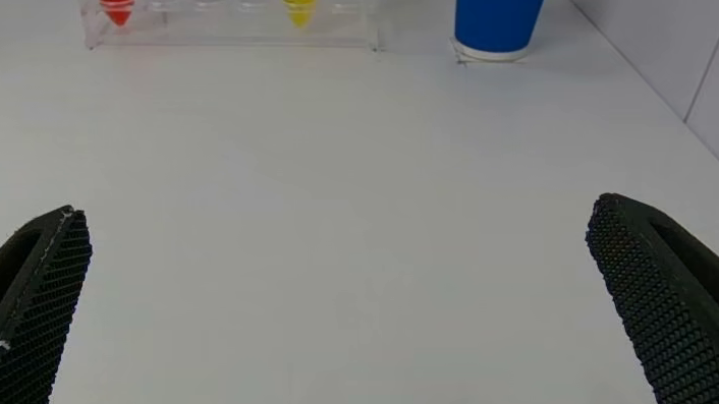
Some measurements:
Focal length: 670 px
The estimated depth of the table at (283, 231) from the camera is 34.7 cm.
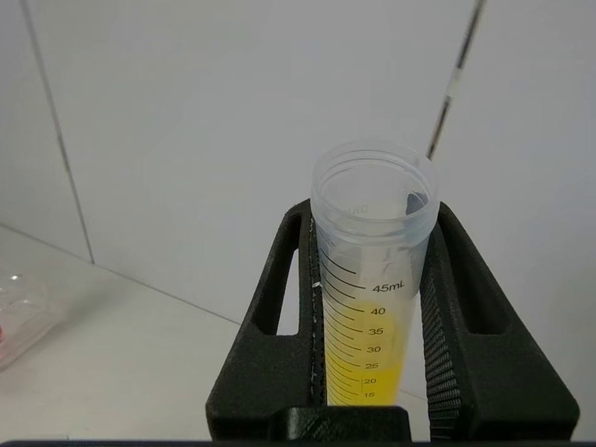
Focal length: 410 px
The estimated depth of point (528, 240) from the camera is 31.5 cm.
